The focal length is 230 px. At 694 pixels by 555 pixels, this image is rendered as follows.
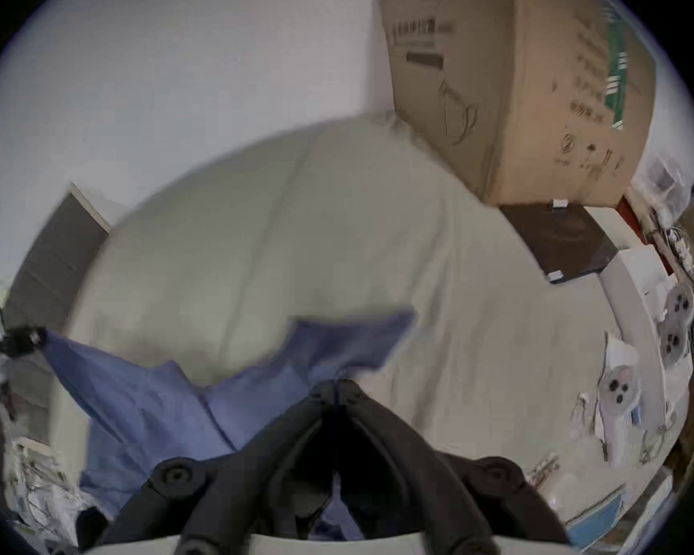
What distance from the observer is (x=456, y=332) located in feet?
0.764

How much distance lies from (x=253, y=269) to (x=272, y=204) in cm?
16.3

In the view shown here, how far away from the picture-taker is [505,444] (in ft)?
0.506

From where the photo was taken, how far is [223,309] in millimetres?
305

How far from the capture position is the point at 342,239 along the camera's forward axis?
338 mm

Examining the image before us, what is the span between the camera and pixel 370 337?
0.813 feet

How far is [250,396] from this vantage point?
21.6 centimetres

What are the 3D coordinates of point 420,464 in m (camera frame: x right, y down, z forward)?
(0.021, 0.050, 0.046)

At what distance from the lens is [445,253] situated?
29.4 centimetres

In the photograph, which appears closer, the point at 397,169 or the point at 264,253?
the point at 264,253

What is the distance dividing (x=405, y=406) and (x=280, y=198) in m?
0.422

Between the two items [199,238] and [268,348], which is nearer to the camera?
[268,348]

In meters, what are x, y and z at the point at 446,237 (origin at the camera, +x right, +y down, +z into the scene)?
(0.144, -0.058, 0.309)

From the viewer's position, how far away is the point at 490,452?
15.4cm

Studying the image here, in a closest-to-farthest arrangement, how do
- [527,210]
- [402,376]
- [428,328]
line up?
[402,376] < [428,328] < [527,210]

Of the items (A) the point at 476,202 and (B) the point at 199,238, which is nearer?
(A) the point at 476,202

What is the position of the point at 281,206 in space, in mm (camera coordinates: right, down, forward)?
(-126, -138, 417)

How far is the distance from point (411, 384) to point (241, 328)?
0.225 metres

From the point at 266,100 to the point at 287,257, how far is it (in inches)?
25.93

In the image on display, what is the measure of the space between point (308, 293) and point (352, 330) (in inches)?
3.15

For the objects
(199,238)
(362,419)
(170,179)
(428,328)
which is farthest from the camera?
(170,179)

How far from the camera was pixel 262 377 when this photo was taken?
233 mm

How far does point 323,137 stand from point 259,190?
11.06 inches
